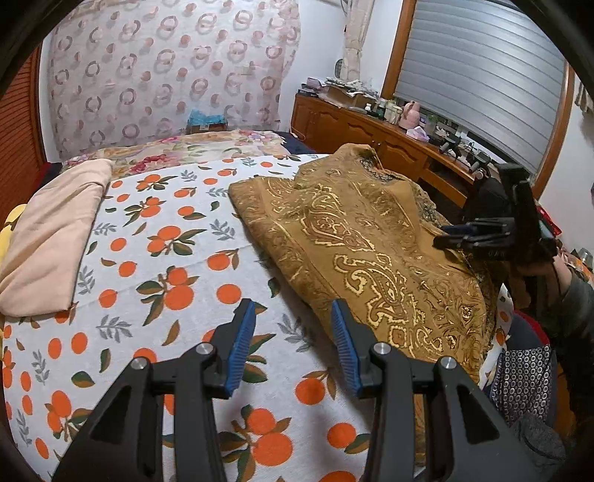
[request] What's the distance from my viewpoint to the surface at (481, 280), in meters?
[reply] Approximately 0.224 meters.
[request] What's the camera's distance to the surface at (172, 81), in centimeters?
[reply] Approximately 130.5 centimeters.
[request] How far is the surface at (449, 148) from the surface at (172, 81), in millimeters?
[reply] Approximately 2112 millimeters.
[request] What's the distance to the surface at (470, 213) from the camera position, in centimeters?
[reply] Approximately 65.4 centimeters.
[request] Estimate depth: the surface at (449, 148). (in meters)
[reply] Approximately 1.074 meters.
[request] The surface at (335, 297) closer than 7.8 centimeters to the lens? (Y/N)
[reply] N.
